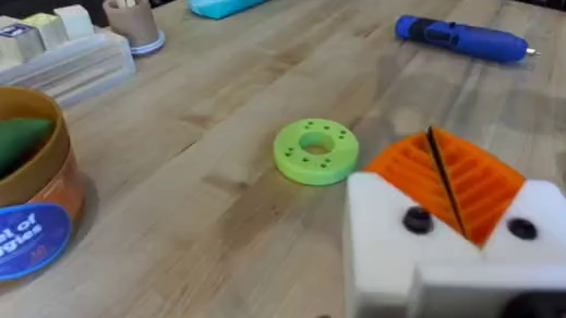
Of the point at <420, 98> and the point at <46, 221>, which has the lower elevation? It's the point at <420, 98>.
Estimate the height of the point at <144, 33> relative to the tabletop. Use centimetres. Its height is 3.1cm.
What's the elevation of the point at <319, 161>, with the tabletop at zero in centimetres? Its height is 1.9cm.
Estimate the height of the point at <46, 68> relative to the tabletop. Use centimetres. Its height is 3.9cm.
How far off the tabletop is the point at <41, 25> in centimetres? It's 7.9cm up.
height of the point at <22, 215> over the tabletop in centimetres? It's 6.7cm up.
